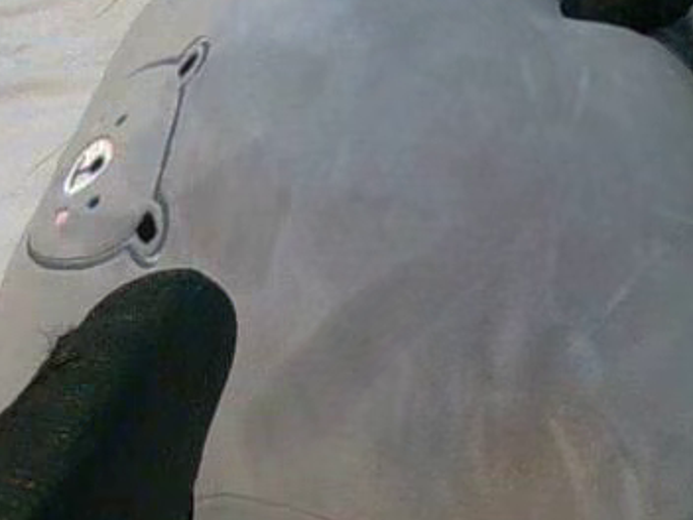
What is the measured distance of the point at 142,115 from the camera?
0.220m

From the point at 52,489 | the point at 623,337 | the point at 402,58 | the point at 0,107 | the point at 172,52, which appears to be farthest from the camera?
the point at 0,107

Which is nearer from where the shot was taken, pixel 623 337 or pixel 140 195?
pixel 623 337

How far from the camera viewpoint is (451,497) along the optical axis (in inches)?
6.82

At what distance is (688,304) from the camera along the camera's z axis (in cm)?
17.2

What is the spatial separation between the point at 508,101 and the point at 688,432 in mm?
88

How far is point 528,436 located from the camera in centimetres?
16.6

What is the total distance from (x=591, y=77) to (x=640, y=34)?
1.76 inches

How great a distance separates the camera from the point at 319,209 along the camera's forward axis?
0.591 feet

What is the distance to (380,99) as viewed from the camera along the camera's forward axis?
0.623 feet

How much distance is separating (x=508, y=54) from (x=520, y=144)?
0.031 meters

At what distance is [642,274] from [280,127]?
9.0 cm

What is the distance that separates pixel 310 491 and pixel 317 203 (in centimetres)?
6.6

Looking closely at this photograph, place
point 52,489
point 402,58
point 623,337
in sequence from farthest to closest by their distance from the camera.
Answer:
point 402,58
point 623,337
point 52,489

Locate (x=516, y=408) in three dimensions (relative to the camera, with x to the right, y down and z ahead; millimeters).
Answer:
(36, 32, 168)

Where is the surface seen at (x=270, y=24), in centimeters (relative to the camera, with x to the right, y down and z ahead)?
(-2.0, -6.3, 22.0)

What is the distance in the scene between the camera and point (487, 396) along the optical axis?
17.0 centimetres

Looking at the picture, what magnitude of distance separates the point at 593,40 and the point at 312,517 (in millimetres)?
149

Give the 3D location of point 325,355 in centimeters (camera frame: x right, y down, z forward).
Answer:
(-0.4, 2.1, 18.1)

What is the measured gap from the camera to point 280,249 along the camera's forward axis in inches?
7.16

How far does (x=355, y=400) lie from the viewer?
0.181 metres

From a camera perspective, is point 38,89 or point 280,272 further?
point 38,89

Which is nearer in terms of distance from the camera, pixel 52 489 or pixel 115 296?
pixel 52 489
